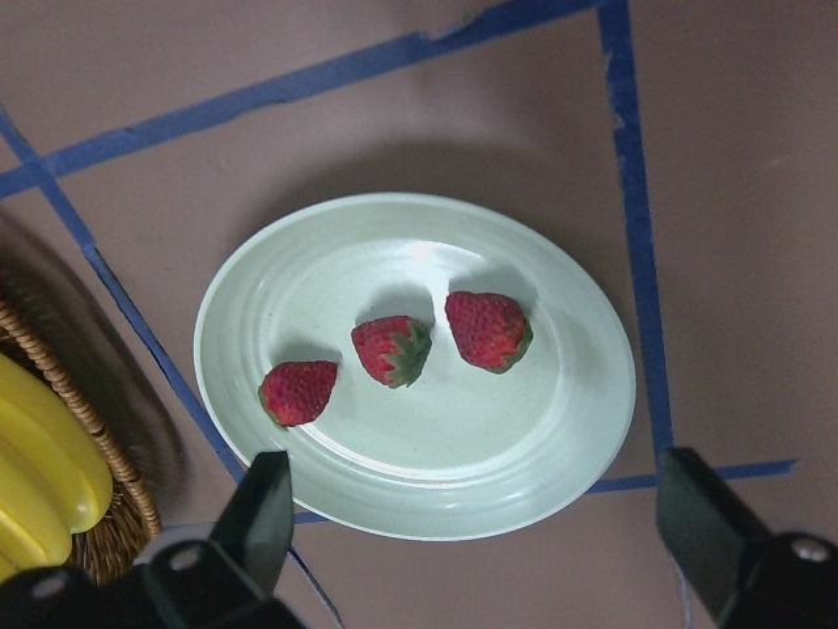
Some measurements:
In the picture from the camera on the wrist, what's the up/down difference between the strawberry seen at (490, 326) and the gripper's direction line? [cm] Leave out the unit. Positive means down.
-1.5

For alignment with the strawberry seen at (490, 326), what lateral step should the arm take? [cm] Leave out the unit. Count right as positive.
1.1

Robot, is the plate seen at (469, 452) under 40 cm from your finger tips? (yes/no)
yes

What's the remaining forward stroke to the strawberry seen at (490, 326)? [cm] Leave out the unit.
9.0

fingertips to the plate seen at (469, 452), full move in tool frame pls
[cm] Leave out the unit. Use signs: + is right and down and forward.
0.6, 6.4, 14.5

